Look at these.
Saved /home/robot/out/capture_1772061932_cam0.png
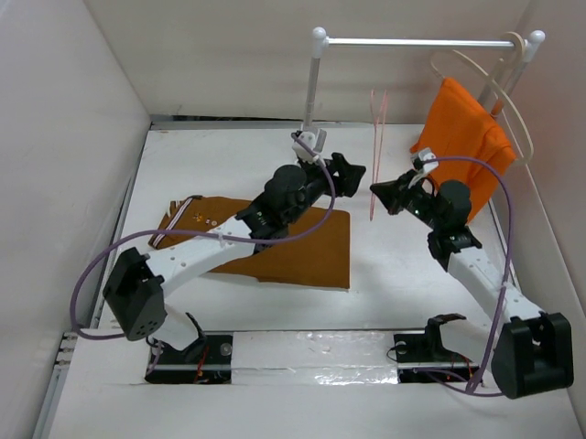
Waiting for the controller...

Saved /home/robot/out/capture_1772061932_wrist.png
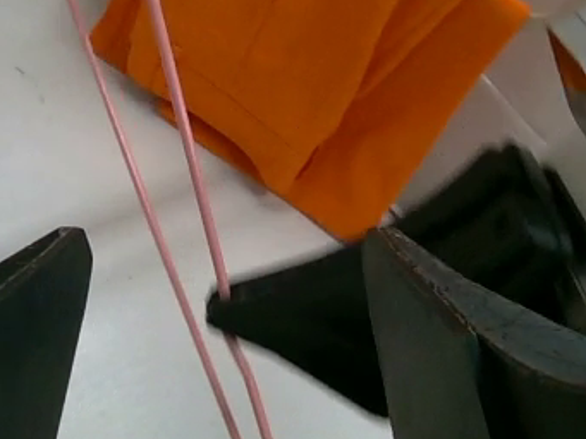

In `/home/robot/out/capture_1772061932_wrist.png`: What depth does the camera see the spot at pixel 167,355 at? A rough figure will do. 48 cm.
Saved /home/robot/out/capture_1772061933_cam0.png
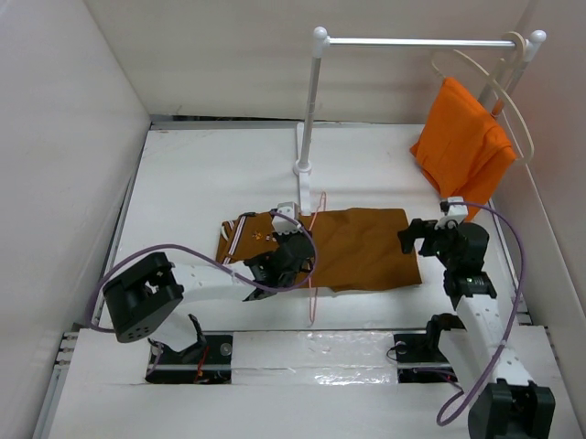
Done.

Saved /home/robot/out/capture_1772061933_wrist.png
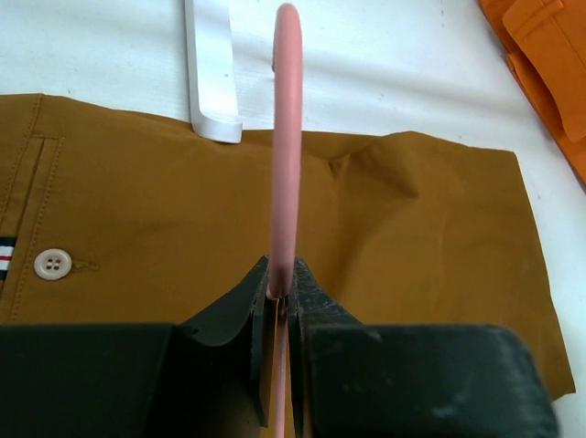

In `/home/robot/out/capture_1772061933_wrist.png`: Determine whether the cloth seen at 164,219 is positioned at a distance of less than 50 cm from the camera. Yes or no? Yes.
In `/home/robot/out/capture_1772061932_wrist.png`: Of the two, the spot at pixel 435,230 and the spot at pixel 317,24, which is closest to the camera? The spot at pixel 435,230.
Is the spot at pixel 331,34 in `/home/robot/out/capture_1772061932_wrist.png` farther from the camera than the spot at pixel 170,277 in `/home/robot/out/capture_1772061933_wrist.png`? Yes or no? Yes.
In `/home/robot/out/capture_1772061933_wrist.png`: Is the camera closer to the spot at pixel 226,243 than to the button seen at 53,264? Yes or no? No.
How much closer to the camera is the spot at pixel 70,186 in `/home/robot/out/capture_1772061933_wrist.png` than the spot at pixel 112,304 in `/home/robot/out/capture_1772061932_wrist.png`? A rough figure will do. 28 cm.
